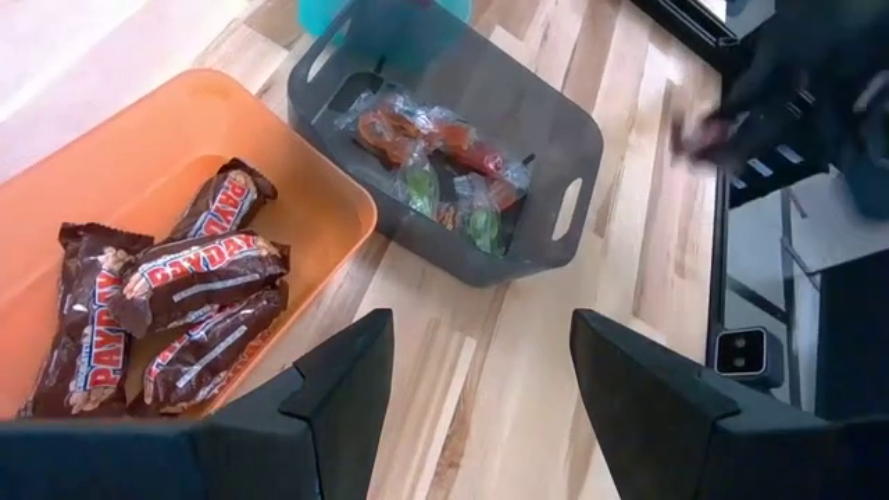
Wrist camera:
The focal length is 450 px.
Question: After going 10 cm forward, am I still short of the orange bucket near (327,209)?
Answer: yes

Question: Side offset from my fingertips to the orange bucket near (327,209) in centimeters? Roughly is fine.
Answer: I'd say 9 cm left.

